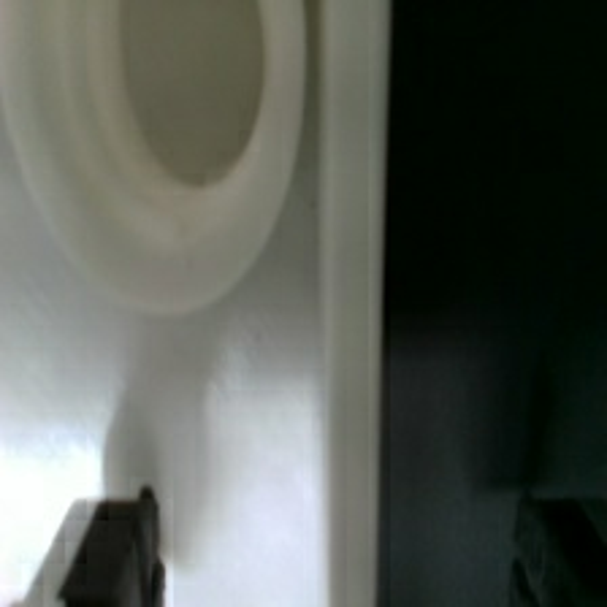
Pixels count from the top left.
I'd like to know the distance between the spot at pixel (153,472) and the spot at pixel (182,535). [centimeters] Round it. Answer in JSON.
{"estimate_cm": 1}
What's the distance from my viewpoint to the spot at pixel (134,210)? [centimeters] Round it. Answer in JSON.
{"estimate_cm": 8}
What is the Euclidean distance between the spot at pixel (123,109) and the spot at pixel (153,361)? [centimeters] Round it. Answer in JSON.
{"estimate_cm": 3}
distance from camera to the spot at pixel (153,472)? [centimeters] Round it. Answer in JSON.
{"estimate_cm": 9}
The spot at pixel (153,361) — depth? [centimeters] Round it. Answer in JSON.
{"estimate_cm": 9}
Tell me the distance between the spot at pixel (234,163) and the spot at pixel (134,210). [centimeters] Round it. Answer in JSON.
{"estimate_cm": 2}
